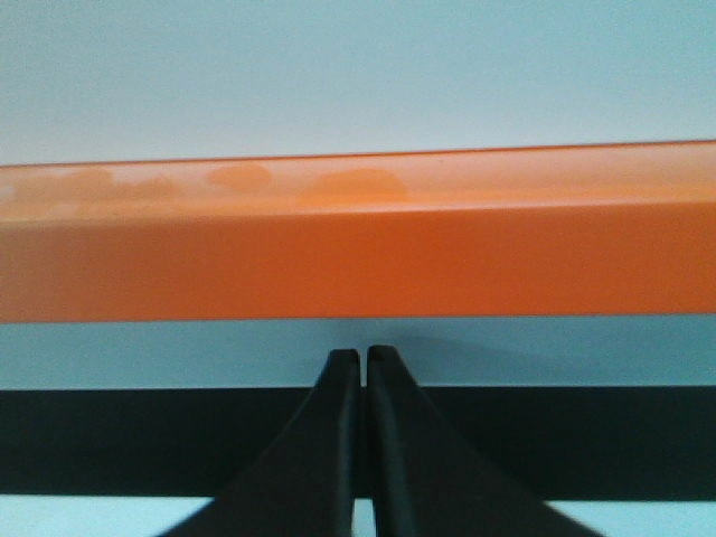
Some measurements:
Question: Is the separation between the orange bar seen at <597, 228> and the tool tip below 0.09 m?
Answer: yes

